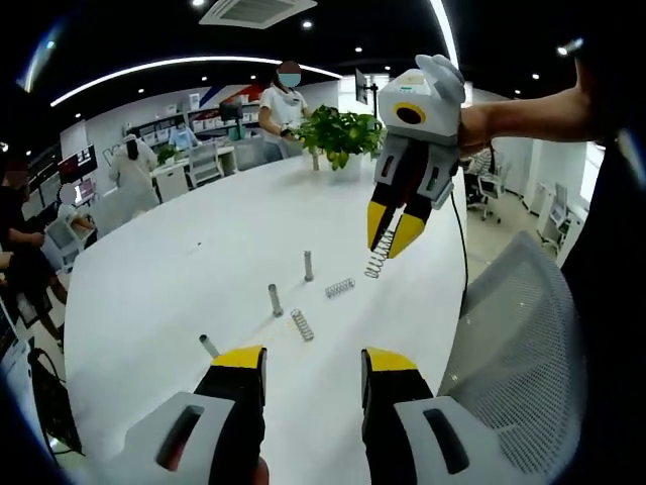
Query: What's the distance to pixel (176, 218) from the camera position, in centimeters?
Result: 65.8 centimeters.
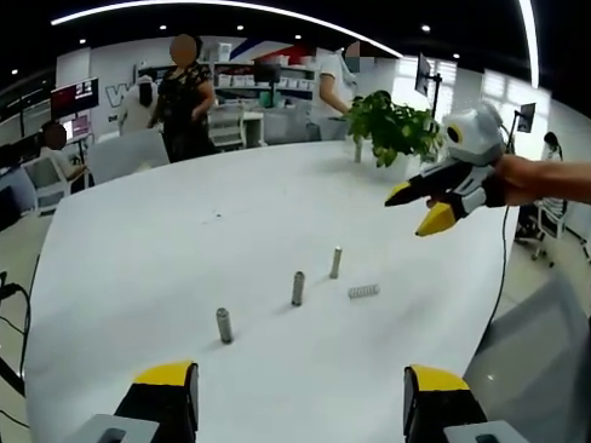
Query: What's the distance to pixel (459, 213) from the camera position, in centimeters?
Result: 24.6 centimeters.
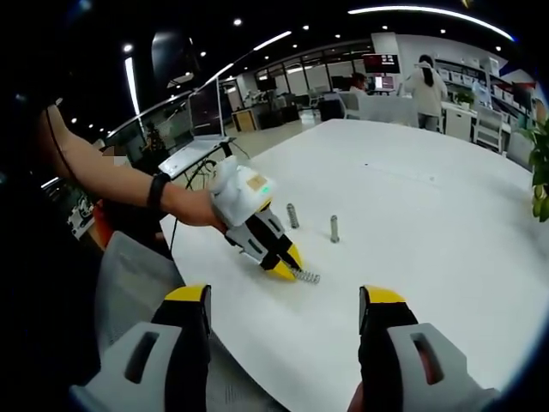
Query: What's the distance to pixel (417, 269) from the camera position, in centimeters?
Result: 22.4 centimeters.
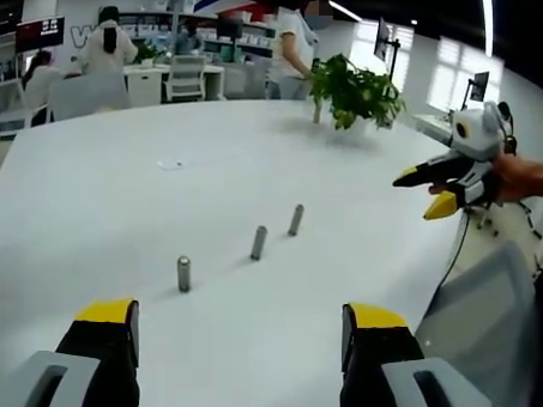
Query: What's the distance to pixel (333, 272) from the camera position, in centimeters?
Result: 37.6 centimeters.
